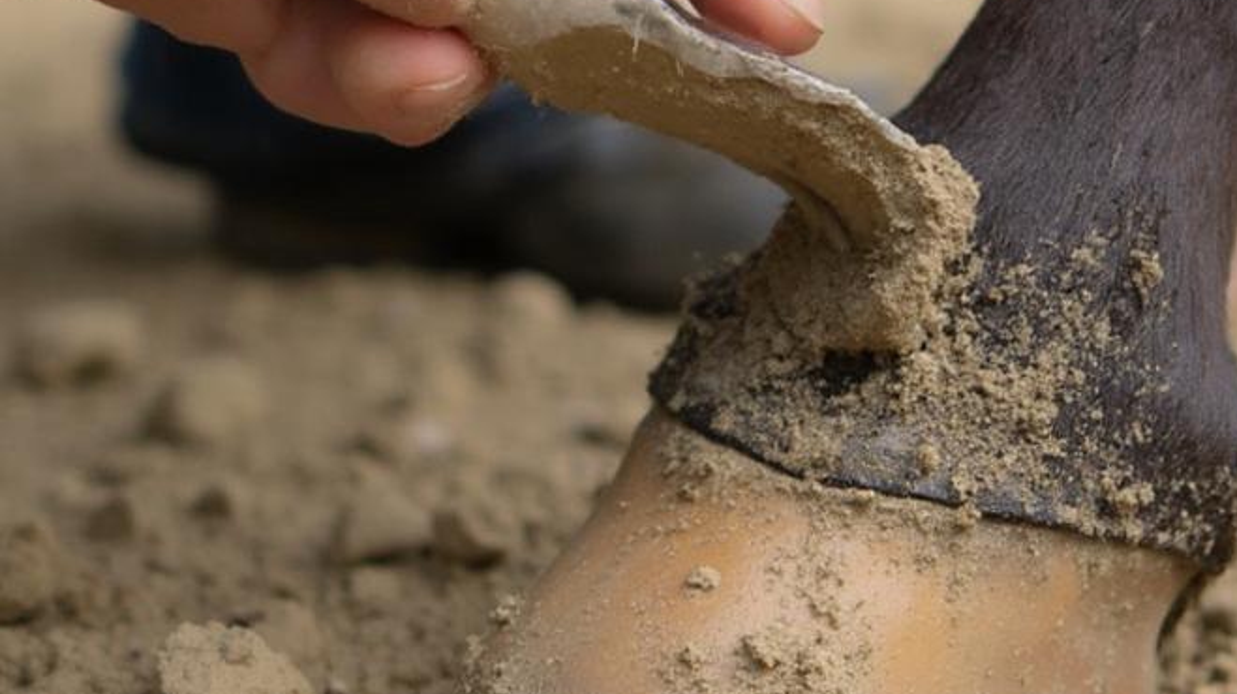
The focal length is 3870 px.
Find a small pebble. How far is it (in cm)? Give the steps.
Location: (224, 676)
Opposite edges: (160, 674), (306, 679)
Apparent span = sqrt((306 - 160)**2 + (679 - 674)**2) = 146 px
Physical span ~ 2.4 cm
Distance = focal length * physical span / apparent span = 3870 * 2.4 / 146 = 63.6 cm
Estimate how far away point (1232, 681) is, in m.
0.683
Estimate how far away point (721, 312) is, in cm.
65.3
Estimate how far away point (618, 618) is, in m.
0.618
